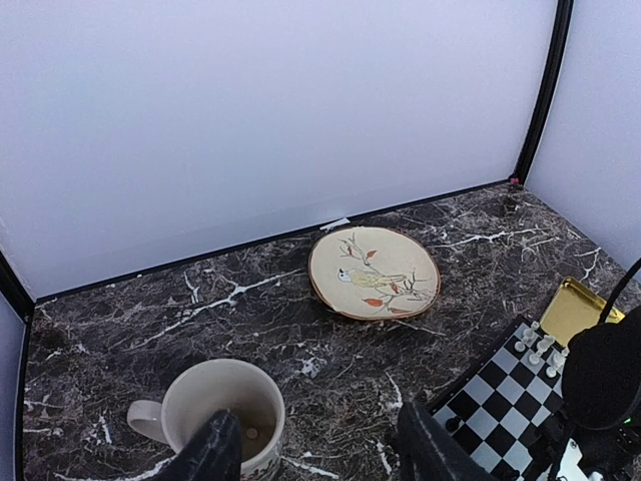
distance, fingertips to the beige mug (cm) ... 20
